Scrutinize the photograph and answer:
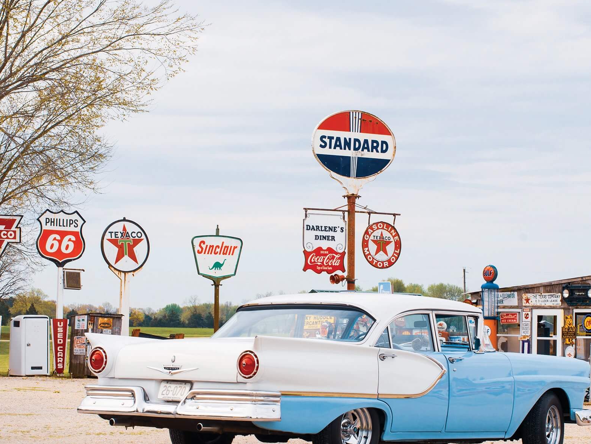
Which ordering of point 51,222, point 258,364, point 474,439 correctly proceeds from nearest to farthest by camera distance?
point 258,364 < point 474,439 < point 51,222

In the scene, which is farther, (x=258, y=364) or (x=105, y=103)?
(x=105, y=103)

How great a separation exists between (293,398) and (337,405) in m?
0.51

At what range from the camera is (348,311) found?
11081 mm

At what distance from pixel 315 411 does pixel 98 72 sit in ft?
93.8

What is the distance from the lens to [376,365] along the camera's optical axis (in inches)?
423

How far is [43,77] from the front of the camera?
37009mm

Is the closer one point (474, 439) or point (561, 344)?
point (474, 439)

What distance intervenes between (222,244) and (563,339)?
10.7m

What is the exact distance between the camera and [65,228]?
1353 inches

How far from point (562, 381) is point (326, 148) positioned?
36.4 ft

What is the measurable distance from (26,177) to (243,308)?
28205mm

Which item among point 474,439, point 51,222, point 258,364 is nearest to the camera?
point 258,364

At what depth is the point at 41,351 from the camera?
3375cm

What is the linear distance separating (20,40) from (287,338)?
95.3 feet

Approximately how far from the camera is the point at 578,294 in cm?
3377

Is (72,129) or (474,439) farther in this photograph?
(72,129)

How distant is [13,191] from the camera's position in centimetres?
3853

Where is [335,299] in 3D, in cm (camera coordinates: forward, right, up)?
(1124, 38, -74)

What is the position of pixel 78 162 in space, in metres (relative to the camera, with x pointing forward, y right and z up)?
(37.84, -6.95, 1.92)

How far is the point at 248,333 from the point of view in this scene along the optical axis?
36.1ft

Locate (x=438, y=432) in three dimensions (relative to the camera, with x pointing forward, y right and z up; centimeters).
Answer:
(1147, 140, -205)

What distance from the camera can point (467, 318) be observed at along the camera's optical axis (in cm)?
1221
